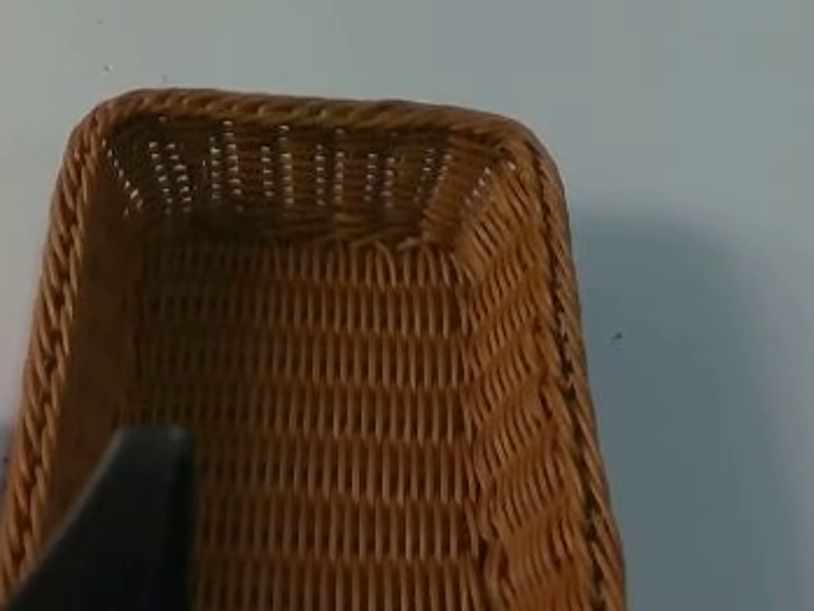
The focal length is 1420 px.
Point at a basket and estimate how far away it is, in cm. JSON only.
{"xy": [323, 283], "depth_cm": 60.3}
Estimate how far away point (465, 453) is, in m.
0.55
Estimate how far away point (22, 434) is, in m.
0.48
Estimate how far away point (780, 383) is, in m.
0.59
